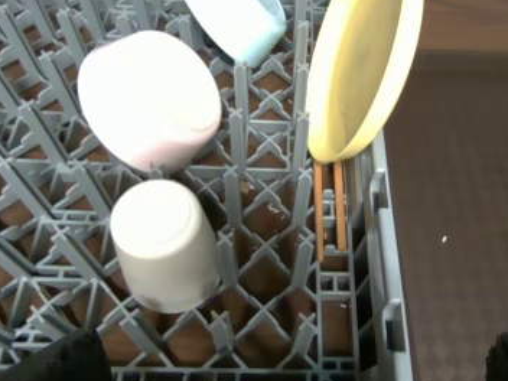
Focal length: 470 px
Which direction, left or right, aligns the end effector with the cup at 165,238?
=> left
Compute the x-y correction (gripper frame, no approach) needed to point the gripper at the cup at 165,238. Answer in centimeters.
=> left by 8.2 cm, then down by 8.4 cm
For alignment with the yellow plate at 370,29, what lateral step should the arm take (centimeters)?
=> right by 6.1 cm
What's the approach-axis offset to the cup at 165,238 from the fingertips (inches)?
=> 6.9 in
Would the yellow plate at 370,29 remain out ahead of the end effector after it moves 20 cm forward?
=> yes
